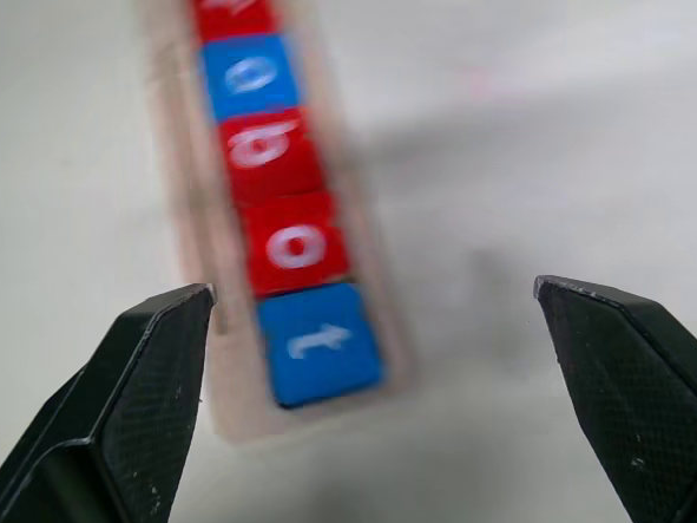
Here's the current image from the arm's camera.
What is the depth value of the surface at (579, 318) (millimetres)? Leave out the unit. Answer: 88
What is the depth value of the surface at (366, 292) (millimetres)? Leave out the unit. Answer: 166
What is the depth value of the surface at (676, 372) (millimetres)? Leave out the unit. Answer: 64
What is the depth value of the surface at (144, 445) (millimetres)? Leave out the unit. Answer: 66
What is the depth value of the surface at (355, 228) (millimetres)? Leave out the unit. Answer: 173
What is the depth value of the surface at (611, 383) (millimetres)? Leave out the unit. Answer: 78
